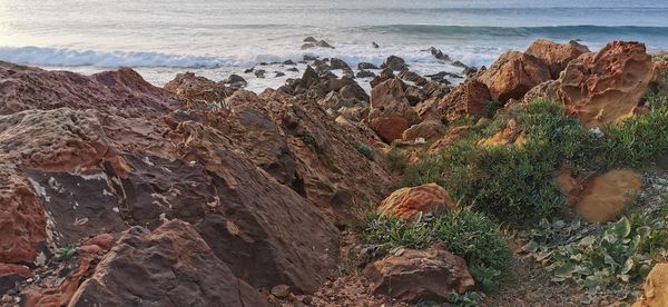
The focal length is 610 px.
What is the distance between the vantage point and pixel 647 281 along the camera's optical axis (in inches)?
143

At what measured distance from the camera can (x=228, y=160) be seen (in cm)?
436

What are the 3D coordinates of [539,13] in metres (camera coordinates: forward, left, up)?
(37.31, -12.47, 8.48)

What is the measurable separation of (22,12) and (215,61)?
72.4 ft

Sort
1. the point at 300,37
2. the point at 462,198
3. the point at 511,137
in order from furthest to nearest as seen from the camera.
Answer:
1. the point at 300,37
2. the point at 511,137
3. the point at 462,198

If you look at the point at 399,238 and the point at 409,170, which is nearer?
the point at 399,238

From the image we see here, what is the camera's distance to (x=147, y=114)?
530 centimetres

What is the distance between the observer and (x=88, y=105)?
5.07 meters

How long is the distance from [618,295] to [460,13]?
112ft

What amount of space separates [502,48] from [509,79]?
17155mm

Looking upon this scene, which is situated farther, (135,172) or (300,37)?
(300,37)

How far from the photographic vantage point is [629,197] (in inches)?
219

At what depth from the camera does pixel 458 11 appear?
122 ft

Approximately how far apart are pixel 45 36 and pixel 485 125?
26468 millimetres

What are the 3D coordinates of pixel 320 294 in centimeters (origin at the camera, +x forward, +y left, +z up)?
(404, 9, -92)

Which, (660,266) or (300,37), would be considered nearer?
(660,266)

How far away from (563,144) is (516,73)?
355cm

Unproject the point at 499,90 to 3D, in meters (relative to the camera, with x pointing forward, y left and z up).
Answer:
(9.75, -2.62, 1.00)

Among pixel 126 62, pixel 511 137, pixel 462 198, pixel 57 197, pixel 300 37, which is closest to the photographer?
pixel 57 197

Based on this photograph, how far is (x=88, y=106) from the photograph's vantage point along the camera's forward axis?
5043mm

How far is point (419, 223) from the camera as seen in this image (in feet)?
15.2

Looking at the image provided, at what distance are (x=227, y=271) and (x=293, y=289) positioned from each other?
2.70 feet

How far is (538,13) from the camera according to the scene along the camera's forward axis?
1469 inches
